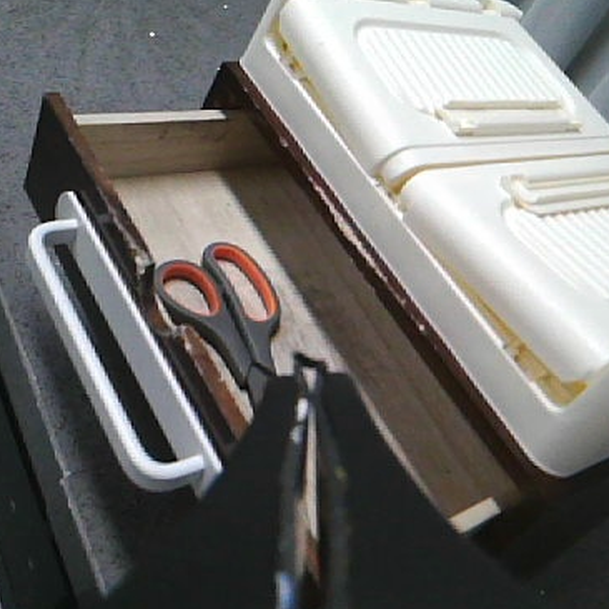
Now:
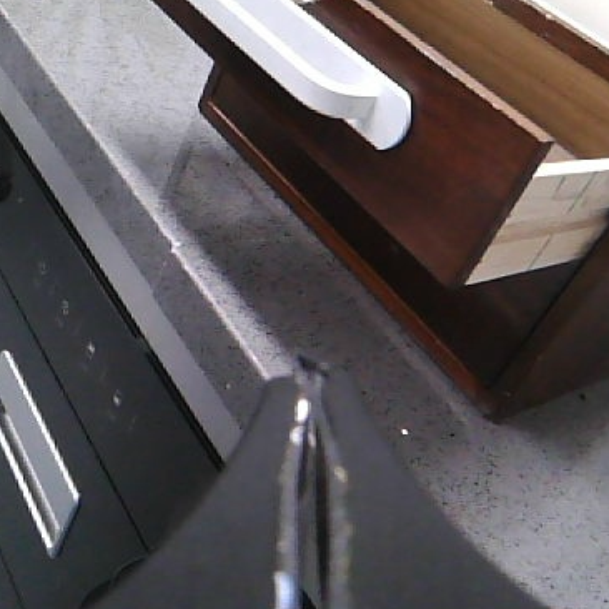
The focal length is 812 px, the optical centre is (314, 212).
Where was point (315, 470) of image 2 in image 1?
on the gripper
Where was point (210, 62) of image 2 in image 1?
hidden
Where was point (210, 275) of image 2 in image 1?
[93, 514]
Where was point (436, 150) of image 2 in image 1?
hidden
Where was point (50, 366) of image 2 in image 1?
out of view
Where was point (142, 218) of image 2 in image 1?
[42, 433]
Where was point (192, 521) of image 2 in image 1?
on the gripper
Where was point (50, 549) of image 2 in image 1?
out of view
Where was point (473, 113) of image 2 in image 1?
hidden
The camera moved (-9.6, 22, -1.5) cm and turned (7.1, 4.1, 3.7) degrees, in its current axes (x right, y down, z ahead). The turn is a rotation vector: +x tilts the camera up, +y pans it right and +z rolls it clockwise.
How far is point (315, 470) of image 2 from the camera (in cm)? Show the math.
Same point in image 1: it moves with the camera, so can't triangulate
Depth ≈ 9.1 cm
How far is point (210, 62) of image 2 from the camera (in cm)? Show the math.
Same point in image 1: hidden, so can't triangulate
Depth ≈ 75.9 cm
